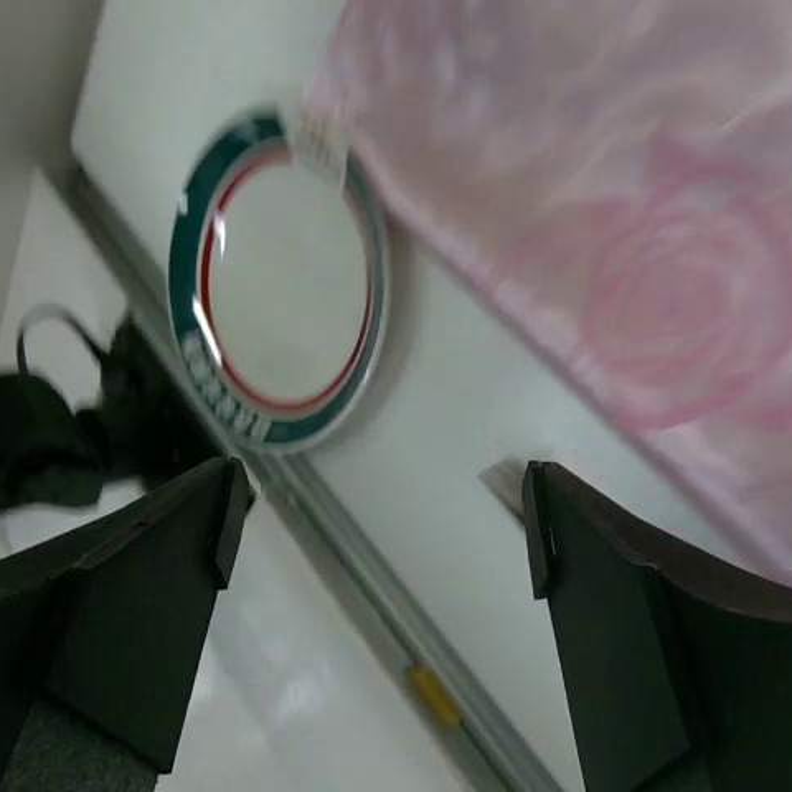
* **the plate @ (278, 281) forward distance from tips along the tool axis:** 23.3 cm
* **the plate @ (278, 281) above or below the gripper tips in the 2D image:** Above
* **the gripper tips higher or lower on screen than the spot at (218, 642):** Higher
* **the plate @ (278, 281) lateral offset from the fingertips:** Left 7.7 cm
